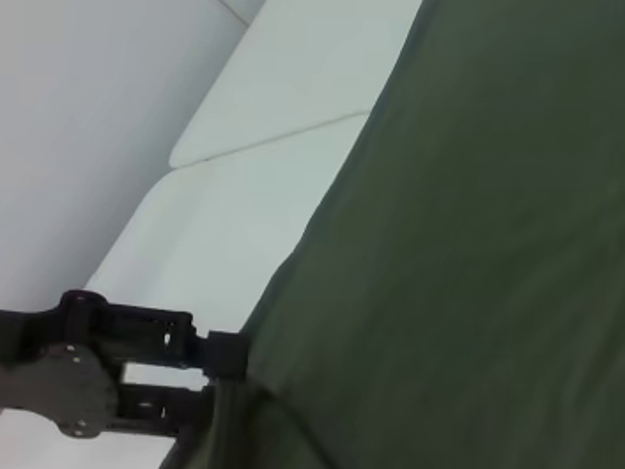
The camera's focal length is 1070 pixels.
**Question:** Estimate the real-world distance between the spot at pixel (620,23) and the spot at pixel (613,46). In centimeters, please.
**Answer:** 1.6 centimetres.

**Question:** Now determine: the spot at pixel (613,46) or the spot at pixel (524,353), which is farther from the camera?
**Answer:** The spot at pixel (613,46).

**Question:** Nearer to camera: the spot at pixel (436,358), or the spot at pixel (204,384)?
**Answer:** The spot at pixel (436,358).

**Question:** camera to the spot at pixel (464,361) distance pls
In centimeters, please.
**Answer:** 44.7 centimetres.

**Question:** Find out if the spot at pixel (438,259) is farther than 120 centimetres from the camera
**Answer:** No.

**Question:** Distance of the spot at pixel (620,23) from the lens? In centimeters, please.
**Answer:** 51.5 centimetres.

